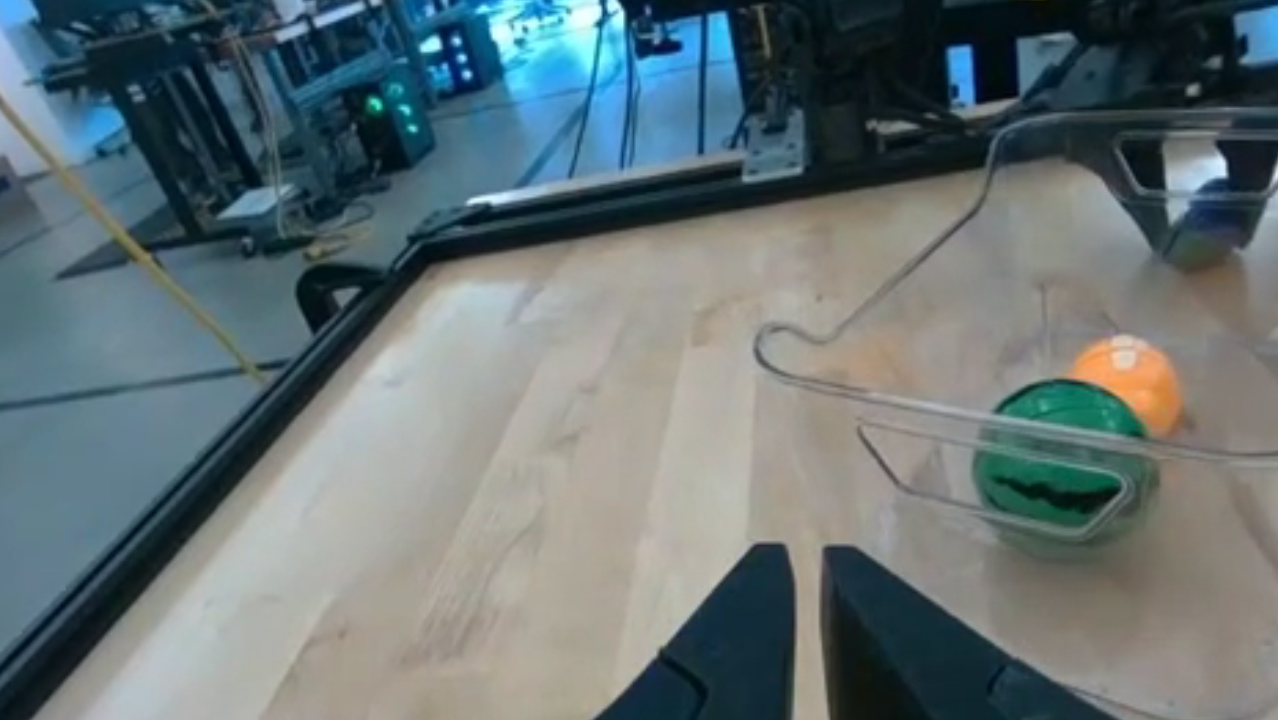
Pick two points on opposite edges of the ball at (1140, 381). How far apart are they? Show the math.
Physical size ≈ 4.5 cm
Edge pixels: (1091, 346), (1180, 411)
Size in pixels = √((1180 − 1091)² + (411 − 346)²) = 110 px
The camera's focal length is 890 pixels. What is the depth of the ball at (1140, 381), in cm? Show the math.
Distance = focal length × physical size / size in pixels = 890 × 4.5 / 110 = 36.4 cm
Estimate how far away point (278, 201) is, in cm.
355.6
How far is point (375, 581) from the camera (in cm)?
40.4
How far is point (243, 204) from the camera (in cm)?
363.8
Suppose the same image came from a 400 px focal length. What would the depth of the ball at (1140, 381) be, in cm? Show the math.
Distance = focal length × physical size / size in pixels = 400 × 4.5 / 110 = 16.4 cm
